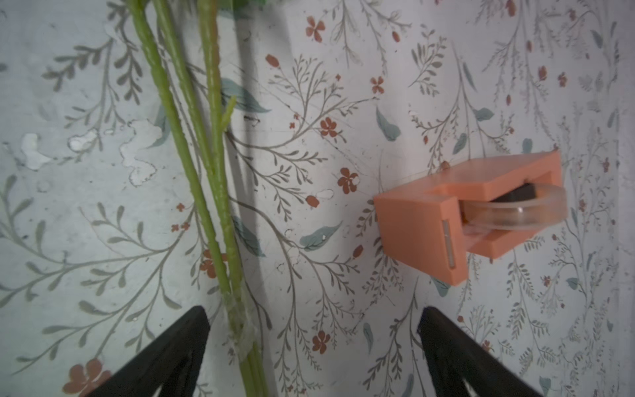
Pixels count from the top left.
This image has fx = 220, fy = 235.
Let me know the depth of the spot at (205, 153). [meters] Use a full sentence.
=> Looking through the camera, the spot at (205, 153) is about 0.119 meters away.
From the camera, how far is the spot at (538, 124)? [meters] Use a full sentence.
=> From the lens, the spot at (538, 124) is about 0.237 meters away.
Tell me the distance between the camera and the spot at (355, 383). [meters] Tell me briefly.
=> The depth of the spot at (355, 383) is 0.165 meters.
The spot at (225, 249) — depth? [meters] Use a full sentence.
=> Seen from the camera, the spot at (225, 249) lies at a depth of 0.128 meters.
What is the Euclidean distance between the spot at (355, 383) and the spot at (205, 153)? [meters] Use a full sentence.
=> The segment joining the spot at (355, 383) and the spot at (205, 153) has a length of 0.183 meters.
